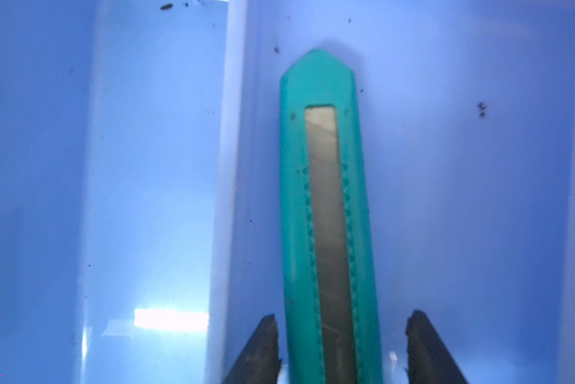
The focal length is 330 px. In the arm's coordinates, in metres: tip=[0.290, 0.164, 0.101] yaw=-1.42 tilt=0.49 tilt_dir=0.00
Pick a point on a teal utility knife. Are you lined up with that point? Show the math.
Teal utility knife: pixel (331, 303)
Where the gripper would land: (332, 333)
Gap right in the picture: about -0.001 m
Gap up in the picture: about 0.008 m
Picture right, in the arm's axes = (cos(yaw), sin(yaw)) = (cos(-1.42), sin(-1.42)) = (0.150, -0.989)
Picture up, in the arm's axes = (-sin(yaw), cos(yaw)) = (0.989, 0.150)
Move = gap right * picture right + gap up * picture up = -0.001 * (0.150, -0.989) + 0.008 * (0.989, 0.150) = (0.008, 0.002) m
Target = tip + move = (0.290, 0.164) + (0.008, 0.002) = (0.298, 0.166) m
Length of the move = sqrt(0.008^2 + 0.002^2) = 0.008 m
Lined up (within 0.02 m)? 0.008 < 0.02, so yes
